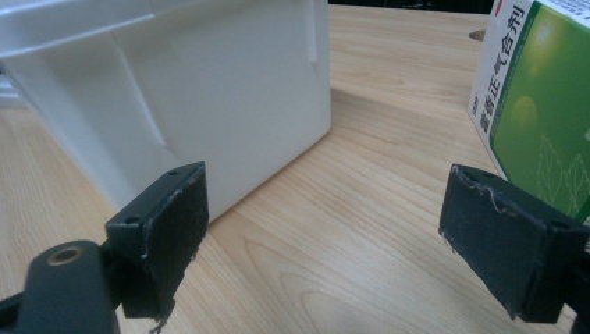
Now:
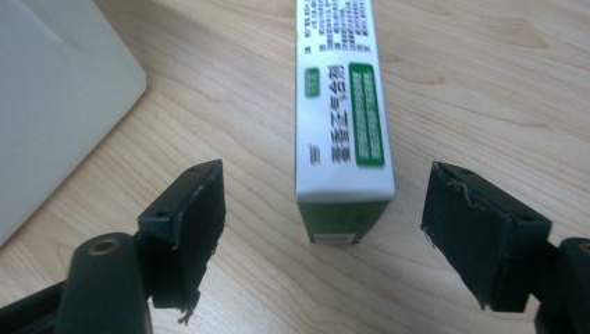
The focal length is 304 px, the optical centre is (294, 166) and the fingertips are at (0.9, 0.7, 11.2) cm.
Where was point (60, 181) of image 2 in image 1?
[249, 191]
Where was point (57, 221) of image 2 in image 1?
[246, 221]
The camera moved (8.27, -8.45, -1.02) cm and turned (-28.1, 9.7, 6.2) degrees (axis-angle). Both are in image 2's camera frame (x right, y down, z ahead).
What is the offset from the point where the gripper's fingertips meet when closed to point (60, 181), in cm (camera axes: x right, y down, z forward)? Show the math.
Same point in image 1: (249, 191)
Lens distortion: small
Without the rotation = (249, 191) rotated by (28.1, -9.7, -6.2) degrees = (182, 41)
Disparity in y = 41 - 181 = -140 px
Pixels from centre = 41 - 166 = -125 px
Depth = (focal length * move down - pixels from centre * move ahead) / disparity = (304 * (-8.45) - (-125) * (-1.02)) / (-140) = (-2568.8 - 127.5) / (-140) = -2696.3 / (-140) = 19.3 cm
Right of the camera: about -15.0 cm
Down from the camera: about 1.0 cm
From the fingertips = (right, down, depth) - fingertips = (-15.0, 1.0, 19.3) - (0.9, 0.7, 11.2) = (-15.9, 0.3, 8.1) cm
Between the fingers? no
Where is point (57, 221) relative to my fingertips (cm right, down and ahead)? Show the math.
Same point in image 1: (246, 221)
Lens distortion: small
Without the rotation = (246, 221) rotated by (28.1, -9.7, -6.2) degrees = (186, 76)
Disparity in y = 76 - 221 = -145 px
Pixels from centre = 76 - 166 = -90 px
Depth = (focal length * move down - pixels from centre * move ahead) / disparity = (304 * (-8.45) - (-90) * (-1.02)) / (-145) = (-2568.8 - 91.8) / (-145) = -2660.6 / (-145) = 18.3 cm
Right of the camera: about -14.4 cm
Down from the camera: about 3.4 cm
From the fingertips = (right, down, depth) - fingertips = (-14.4, 3.4, 18.3) - (0.9, 0.7, 11.2) = (-15.3, 2.7, 7.1) cm
Between the fingers? no
